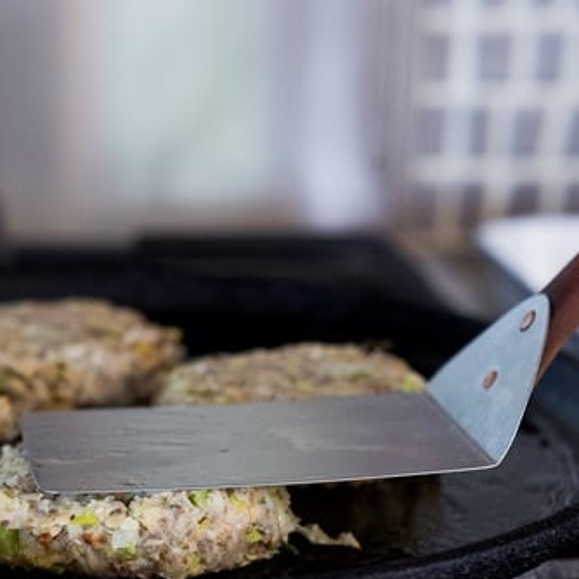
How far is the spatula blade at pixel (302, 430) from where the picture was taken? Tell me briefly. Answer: 55.0 centimetres or so.
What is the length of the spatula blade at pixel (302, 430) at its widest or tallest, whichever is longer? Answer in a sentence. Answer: It measures roughly 12.5 centimetres.
